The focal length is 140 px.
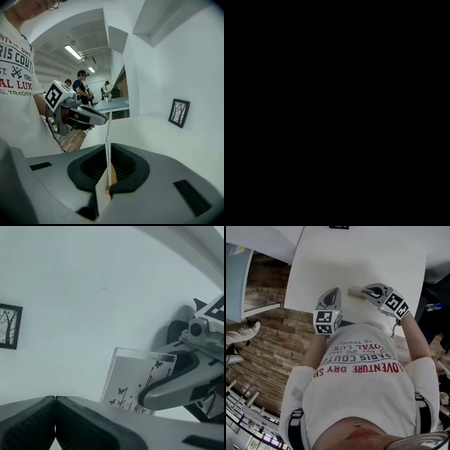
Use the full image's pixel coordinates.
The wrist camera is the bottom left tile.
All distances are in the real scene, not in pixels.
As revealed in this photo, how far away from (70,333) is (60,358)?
0.105 m

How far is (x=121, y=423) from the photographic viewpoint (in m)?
0.076

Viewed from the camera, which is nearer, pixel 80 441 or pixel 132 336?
pixel 80 441

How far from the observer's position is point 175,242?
26.92 inches

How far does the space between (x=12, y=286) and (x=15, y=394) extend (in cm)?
34.5

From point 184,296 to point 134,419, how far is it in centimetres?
88.6

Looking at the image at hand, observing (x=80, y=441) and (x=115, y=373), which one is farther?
(x=115, y=373)

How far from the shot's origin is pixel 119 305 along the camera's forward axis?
2.018 ft

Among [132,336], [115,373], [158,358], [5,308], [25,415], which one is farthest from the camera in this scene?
[132,336]

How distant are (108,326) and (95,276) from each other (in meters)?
0.211

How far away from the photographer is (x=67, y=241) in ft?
1.395

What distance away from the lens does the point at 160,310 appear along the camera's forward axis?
29.53 inches

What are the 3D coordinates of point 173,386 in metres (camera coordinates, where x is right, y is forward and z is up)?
(0.066, 0.159, -0.051)

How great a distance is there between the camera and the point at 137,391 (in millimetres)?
158

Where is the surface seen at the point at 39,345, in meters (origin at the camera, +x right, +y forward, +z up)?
(-0.262, 0.492, -0.033)

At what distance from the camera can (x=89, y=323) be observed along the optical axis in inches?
22.47

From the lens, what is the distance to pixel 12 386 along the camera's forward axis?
10.73 inches
